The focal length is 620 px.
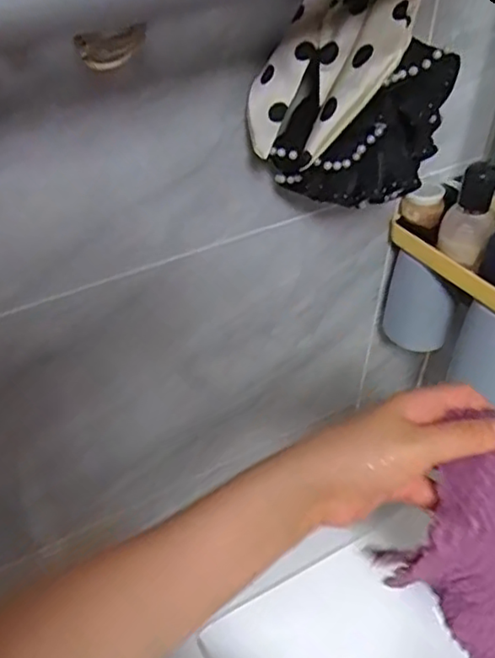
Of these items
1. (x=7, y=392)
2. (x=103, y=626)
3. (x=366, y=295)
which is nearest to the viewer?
(x=103, y=626)

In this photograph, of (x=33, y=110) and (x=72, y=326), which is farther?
(x=72, y=326)

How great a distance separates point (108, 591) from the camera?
1.003 feet

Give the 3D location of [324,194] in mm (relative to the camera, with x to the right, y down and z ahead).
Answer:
(55, -97, 450)

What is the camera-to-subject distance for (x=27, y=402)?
0.491 m

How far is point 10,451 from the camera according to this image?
1.677 ft

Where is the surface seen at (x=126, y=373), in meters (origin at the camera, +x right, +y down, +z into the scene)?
(-0.102, 0.038, 0.519)

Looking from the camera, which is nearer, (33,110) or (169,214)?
(33,110)

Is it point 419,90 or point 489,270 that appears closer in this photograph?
point 419,90

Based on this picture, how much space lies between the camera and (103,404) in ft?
1.733

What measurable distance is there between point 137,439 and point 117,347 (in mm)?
116

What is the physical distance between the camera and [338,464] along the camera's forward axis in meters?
0.319

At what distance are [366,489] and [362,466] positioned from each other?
0.64 inches

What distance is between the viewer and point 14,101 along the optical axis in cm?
34.5

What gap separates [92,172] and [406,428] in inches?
10.08

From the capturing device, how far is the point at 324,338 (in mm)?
646

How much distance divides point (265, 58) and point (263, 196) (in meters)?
0.109

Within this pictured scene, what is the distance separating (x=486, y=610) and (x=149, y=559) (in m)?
0.201

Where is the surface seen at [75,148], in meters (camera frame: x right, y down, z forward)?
(-0.108, -0.113, 0.391)

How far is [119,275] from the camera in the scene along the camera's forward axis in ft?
1.489

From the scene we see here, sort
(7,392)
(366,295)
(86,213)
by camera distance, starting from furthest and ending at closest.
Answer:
(366,295)
(7,392)
(86,213)

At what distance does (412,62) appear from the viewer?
41.5cm

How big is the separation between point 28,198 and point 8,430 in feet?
0.668
